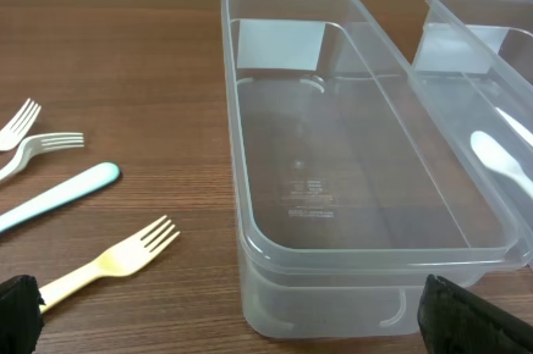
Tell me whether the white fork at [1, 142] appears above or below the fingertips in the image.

Above.

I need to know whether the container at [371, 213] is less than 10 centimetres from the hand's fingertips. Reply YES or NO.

NO.

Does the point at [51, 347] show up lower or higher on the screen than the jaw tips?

Lower.

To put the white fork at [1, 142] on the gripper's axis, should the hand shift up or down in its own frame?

Down.

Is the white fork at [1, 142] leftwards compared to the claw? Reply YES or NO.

YES.

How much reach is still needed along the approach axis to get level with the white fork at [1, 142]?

0.24 metres.

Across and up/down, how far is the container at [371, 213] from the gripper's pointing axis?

Right: 0.11 metres and down: 0.10 metres.

